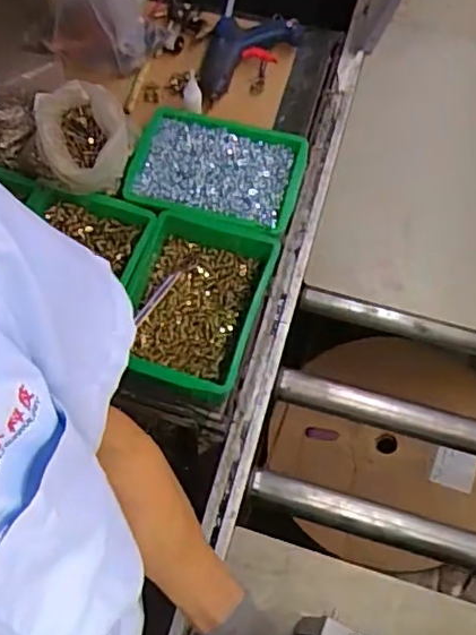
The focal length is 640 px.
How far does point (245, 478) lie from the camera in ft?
2.759

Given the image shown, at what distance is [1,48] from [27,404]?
0.857 meters

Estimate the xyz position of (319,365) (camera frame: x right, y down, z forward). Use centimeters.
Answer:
(14.1, 8.3, 113.7)

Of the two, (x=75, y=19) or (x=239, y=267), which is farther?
(x=75, y=19)

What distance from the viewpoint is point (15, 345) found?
0.993 ft

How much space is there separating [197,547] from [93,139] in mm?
592

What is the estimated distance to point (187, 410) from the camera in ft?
2.778

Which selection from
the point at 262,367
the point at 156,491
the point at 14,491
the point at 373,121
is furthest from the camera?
the point at 373,121

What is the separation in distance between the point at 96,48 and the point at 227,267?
46.9cm

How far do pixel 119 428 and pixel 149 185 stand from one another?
532 millimetres

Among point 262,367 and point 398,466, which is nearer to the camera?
point 262,367

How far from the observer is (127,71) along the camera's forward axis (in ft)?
3.478

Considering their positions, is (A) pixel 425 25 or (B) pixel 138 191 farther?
(A) pixel 425 25

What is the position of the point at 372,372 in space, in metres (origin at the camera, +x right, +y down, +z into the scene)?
(0.224, 0.092, 1.092)

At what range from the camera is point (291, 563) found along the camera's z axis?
2.617 feet

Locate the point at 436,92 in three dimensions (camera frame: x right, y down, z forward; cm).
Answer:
(37.1, -42.1, 121.5)

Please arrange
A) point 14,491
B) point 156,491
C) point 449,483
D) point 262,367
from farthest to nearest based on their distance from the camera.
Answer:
point 449,483, point 262,367, point 156,491, point 14,491

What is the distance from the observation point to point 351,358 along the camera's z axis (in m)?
1.134

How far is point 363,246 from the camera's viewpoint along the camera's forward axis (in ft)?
3.955

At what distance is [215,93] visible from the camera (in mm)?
1058

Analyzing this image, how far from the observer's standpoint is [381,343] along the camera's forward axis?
1.148 meters

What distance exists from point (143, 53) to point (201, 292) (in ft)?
1.418

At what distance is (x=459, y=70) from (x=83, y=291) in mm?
1046
